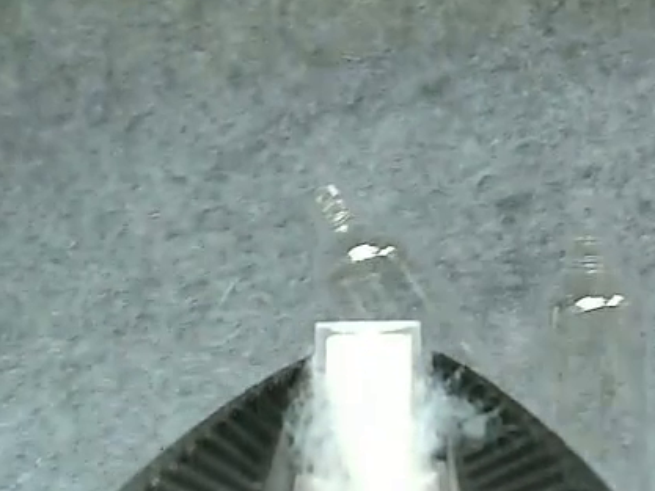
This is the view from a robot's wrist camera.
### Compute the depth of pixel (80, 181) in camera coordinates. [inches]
11.4

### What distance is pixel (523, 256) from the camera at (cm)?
27.0

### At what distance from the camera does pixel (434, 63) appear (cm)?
27.6

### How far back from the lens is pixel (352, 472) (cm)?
11.3

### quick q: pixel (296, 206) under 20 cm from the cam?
no

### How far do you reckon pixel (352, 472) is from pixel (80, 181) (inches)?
8.4

